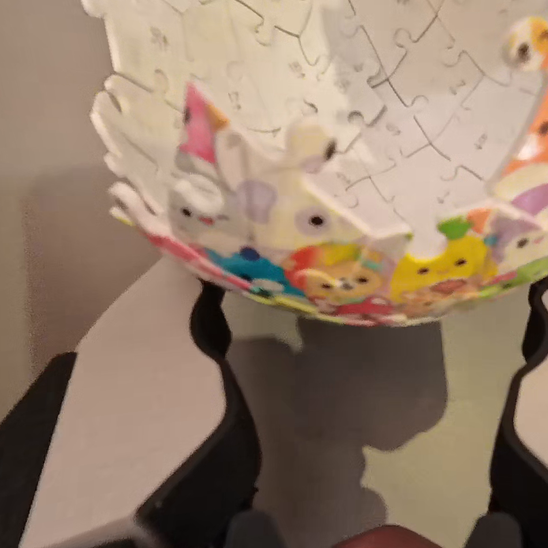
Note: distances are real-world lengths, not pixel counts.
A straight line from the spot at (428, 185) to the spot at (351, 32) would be 10.2 centimetres long.
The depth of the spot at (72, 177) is 17.9 centimetres.
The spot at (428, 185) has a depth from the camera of 6.2 centimetres.
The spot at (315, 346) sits 16.9 centimetres from the camera.
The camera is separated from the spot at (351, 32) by 14.2 centimetres.
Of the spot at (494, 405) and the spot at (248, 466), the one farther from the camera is the spot at (494, 405).
